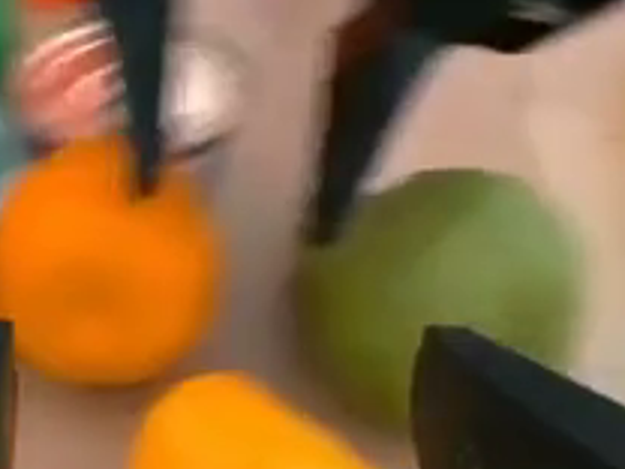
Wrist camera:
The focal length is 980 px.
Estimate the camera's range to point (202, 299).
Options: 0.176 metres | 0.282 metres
0.282 metres
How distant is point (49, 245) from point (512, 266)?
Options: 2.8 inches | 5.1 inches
5.1 inches
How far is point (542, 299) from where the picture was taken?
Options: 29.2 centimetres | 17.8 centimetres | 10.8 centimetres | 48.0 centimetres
29.2 centimetres
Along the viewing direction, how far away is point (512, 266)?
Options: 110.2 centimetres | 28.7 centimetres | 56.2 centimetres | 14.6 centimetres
28.7 centimetres
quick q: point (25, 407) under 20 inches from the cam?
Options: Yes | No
Yes
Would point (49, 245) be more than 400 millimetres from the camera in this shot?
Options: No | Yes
No
